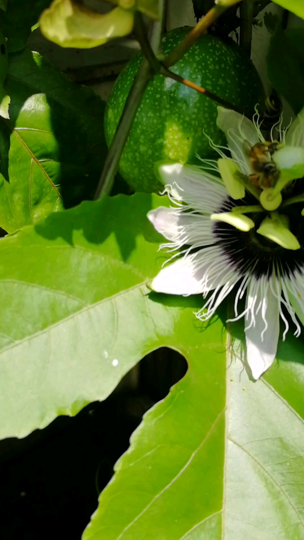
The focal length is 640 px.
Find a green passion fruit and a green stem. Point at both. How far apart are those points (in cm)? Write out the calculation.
Green passion fruit: at (180, 107), depth ≈ 21.8 cm
Green stem: at (123, 130), depth ≈ 21.2 cm
Difference in the image plane ≈ 2.1 cm
Depth difference = 21.8 - 21.2 = 0.6 cm
Total distance = √(difference in the image plane² + depth difference²) = √(2.1² + 0.6²) = 2.2 cm
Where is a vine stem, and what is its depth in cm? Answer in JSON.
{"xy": [167, 72], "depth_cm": 20.1}
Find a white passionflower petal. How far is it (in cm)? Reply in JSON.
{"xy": [262, 323], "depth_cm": 22.5}
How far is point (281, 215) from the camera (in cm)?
21.6
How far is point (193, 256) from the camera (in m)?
0.228
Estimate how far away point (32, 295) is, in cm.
20.9
